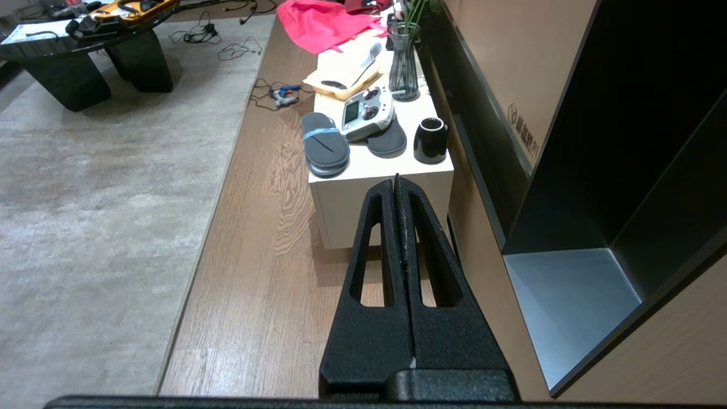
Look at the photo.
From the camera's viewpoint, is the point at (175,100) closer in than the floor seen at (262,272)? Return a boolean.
False
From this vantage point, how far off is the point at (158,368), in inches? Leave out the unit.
40.7
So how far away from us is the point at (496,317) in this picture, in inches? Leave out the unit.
33.5
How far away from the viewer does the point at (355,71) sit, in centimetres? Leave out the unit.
119.8
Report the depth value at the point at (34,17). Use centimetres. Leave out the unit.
183.0
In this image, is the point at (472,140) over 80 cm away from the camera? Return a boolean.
True
